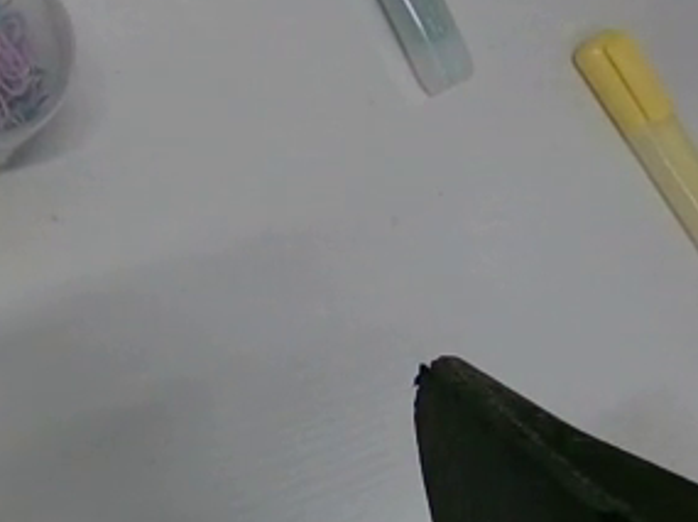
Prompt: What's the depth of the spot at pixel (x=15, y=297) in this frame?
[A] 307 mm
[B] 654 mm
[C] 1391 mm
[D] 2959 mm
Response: [A]

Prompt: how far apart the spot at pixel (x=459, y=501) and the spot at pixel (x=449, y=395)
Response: 14 mm

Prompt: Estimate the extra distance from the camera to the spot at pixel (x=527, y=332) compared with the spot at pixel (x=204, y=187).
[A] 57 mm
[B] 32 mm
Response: [A]

